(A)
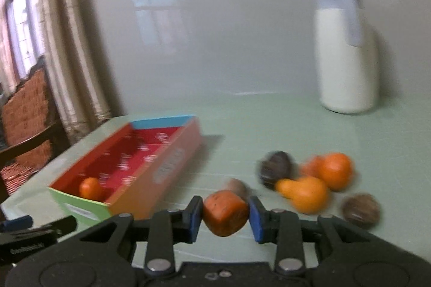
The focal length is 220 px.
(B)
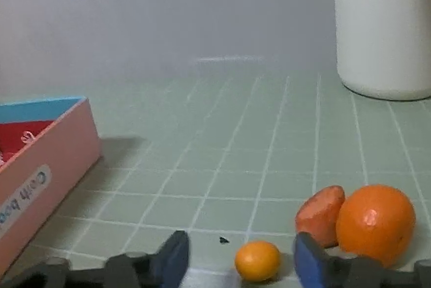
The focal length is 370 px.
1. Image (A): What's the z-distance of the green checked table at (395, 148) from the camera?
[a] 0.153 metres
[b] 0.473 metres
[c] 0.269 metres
[c]
